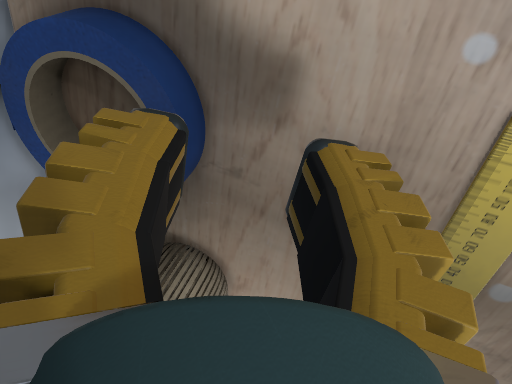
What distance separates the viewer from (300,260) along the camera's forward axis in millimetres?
115

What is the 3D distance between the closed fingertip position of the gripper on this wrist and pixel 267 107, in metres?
0.088

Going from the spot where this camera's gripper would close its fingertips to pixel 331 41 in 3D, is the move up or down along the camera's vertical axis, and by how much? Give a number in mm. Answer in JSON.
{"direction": "up", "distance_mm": 64}

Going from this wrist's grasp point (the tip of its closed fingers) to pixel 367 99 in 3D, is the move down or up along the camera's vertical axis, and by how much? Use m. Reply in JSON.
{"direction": "up", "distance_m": 0.041}

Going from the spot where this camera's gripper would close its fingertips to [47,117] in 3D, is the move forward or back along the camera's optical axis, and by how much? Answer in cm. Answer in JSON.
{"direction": "forward", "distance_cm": 10.7}

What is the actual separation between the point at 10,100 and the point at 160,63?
97 mm

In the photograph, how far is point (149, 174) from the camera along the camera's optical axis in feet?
0.296

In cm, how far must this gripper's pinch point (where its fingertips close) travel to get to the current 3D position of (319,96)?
8.6

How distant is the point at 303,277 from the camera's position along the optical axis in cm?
11.0

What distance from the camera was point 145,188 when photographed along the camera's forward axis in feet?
0.284

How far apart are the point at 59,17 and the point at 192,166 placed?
94mm

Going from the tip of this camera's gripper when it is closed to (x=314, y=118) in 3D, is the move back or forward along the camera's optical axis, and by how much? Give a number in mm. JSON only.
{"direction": "forward", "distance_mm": 72}

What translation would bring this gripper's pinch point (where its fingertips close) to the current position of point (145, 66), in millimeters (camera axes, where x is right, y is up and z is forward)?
(-46, 56, 57)

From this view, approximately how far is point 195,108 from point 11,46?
9.6 centimetres

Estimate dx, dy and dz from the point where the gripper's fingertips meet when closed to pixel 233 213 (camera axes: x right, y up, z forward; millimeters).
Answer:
(-10, -15, 126)

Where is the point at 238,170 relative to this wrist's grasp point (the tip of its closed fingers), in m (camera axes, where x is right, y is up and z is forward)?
(-0.006, 0.011, 0.105)

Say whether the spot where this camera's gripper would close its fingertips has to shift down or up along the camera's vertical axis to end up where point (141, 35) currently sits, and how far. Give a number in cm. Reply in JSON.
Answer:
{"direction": "up", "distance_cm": 7.4}

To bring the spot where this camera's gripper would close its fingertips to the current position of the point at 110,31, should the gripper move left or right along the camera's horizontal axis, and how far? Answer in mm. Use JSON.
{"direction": "left", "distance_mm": 61}

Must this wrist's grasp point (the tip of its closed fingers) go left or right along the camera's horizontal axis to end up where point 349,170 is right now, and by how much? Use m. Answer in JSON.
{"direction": "right", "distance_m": 0.030}

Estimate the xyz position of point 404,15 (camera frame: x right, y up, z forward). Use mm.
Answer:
(60, 71, 154)
